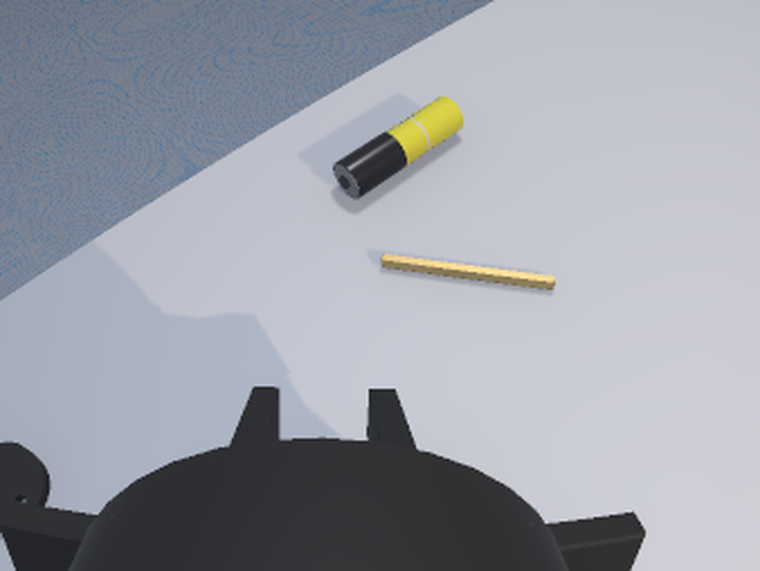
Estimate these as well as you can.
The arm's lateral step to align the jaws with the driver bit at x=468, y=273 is four centimetres to the right.
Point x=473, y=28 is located twenty centimetres from the end effector's fingertips.
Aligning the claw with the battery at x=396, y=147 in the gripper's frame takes two centimetres to the right and four centimetres up.
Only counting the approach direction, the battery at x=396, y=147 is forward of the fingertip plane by nine centimetres.
